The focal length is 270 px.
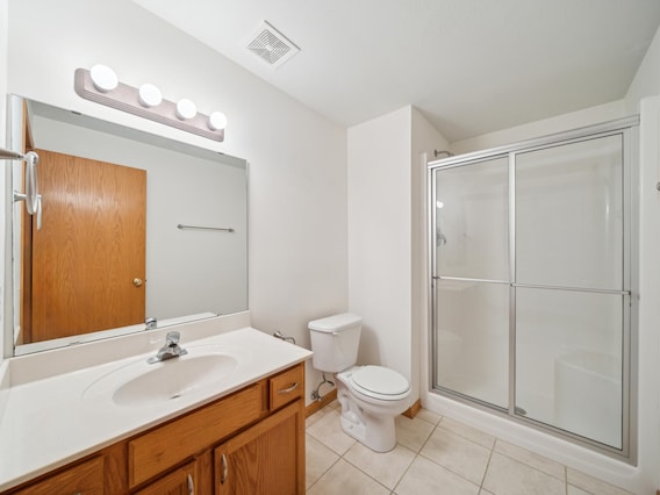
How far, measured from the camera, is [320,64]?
1634 millimetres

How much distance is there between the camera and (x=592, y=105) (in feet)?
6.96

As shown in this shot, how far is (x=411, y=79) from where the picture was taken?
1.79 metres

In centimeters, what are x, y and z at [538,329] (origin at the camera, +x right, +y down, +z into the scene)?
(168, 66, 219)

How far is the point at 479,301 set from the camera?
2.38m

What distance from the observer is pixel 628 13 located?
1.28 meters

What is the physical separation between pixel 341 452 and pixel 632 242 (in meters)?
2.08

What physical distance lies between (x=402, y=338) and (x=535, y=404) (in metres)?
1.02

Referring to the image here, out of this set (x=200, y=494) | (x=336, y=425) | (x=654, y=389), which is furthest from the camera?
(x=336, y=425)

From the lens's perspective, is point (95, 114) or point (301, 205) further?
point (301, 205)

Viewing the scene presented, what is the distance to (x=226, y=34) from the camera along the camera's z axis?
1.41m

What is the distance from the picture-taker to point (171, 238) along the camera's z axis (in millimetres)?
1356

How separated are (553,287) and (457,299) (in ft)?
2.19

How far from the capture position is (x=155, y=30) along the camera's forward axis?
1.29 metres

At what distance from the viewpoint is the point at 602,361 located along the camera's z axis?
182 centimetres

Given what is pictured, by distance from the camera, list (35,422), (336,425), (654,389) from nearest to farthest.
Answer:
(35,422), (654,389), (336,425)

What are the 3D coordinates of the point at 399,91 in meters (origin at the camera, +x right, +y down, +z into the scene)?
(0.49, -1.11, 1.91)

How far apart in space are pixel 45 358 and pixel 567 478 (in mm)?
2604

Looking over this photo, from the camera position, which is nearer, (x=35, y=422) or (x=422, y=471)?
(x=35, y=422)

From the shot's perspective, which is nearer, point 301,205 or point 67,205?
point 67,205

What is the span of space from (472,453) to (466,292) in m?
1.13

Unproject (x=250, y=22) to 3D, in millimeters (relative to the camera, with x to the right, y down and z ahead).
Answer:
(-403, -1130, 1335)

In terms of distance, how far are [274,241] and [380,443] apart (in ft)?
4.83
